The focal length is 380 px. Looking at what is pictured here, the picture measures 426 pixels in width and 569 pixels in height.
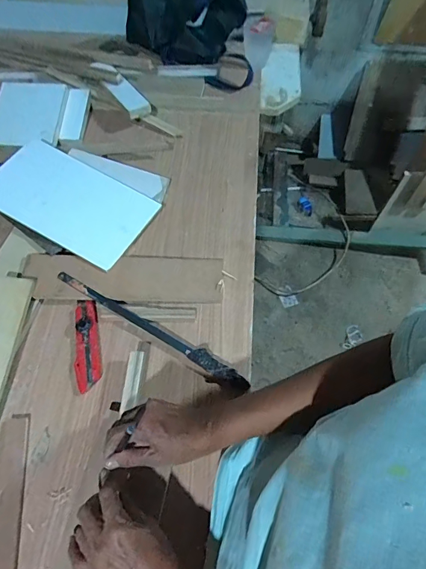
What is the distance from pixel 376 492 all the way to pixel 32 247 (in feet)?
1.821

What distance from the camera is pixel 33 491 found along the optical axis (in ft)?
1.470

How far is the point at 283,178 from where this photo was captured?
66.83 inches

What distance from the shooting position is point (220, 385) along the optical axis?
20.19 inches

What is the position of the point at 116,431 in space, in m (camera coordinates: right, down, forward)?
(-0.100, 0.152, 0.397)

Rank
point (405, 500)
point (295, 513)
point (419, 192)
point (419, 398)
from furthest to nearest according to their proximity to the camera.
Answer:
point (419, 192) → point (295, 513) → point (419, 398) → point (405, 500)

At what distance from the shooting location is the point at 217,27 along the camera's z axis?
0.785m

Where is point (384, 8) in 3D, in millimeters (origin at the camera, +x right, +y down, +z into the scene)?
(588, -944, 1315)

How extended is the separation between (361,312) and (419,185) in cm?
47.5

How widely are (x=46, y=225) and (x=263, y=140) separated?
1293 millimetres

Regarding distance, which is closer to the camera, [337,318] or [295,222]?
[337,318]

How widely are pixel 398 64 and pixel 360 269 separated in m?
0.731

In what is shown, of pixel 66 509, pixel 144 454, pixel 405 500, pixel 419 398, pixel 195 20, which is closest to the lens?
pixel 405 500

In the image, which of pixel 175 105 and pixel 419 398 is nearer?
pixel 419 398

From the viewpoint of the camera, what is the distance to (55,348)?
1.755 ft

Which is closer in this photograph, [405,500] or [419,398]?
[405,500]

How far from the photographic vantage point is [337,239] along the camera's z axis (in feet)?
4.971

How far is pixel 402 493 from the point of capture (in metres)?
0.205

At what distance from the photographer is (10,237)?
0.603 meters

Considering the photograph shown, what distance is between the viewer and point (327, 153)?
1663mm

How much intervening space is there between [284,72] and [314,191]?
0.853 m

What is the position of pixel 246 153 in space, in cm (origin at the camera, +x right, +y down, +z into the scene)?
(6.5, -25.1, 73.7)

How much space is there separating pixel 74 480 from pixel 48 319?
22.0 centimetres
